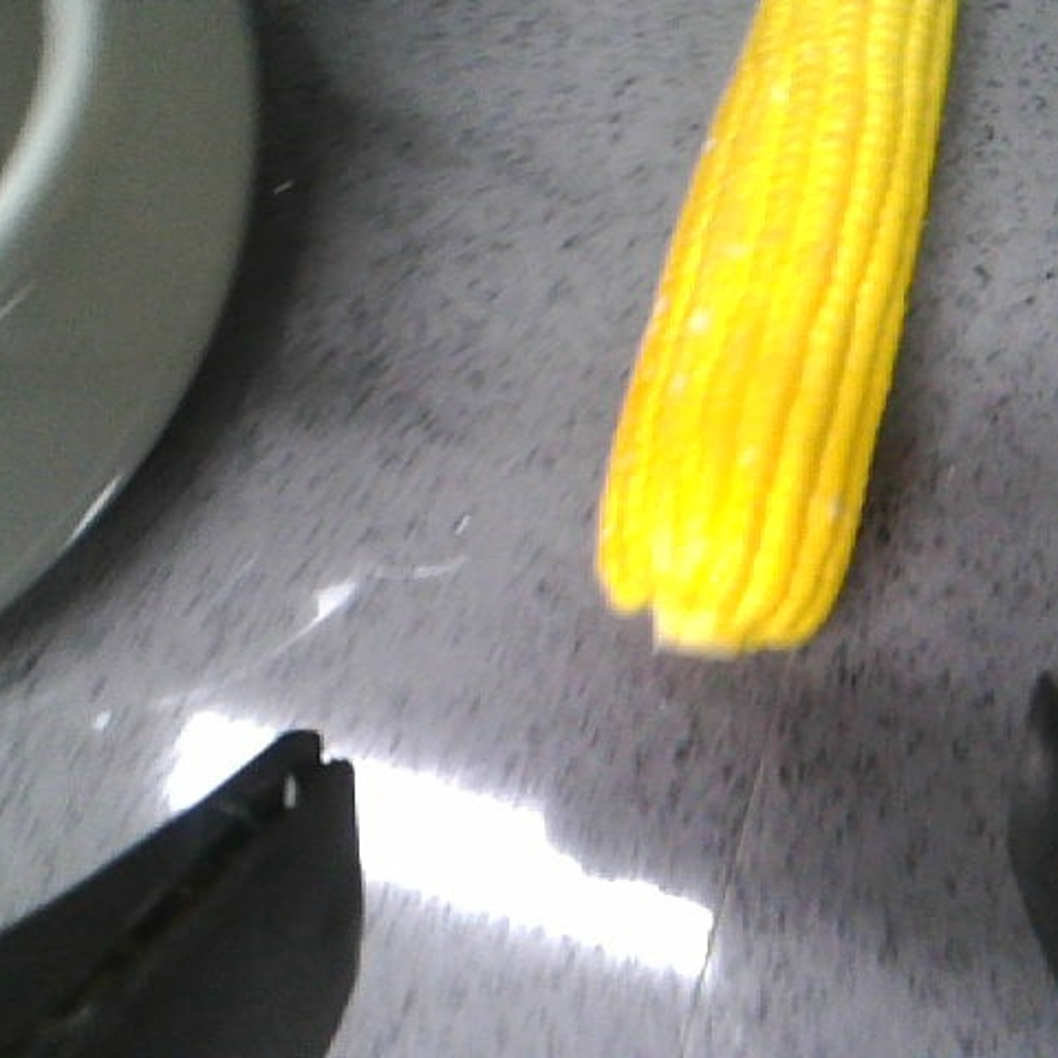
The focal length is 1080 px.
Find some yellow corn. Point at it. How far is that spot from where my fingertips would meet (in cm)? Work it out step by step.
Where the fingertips would meet: at (686, 801), depth ≈ 11.7 cm
Yellow corn: at (757, 397), depth ≈ 20.2 cm
Forward = object depth − fingertip depth = 20.2 − 11.7 = 8.5 cm
Right of the fingertips ≈ 1.5 cm
Down from the fingertips ≈ -5.2 cm
Distance = √(forward² + right² + down²) = √(8.5² + 1.5² + (-5.2)²) = 10.1 cm
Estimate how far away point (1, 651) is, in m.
0.251
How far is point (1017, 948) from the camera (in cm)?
22.3
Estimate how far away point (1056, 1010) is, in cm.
22.0
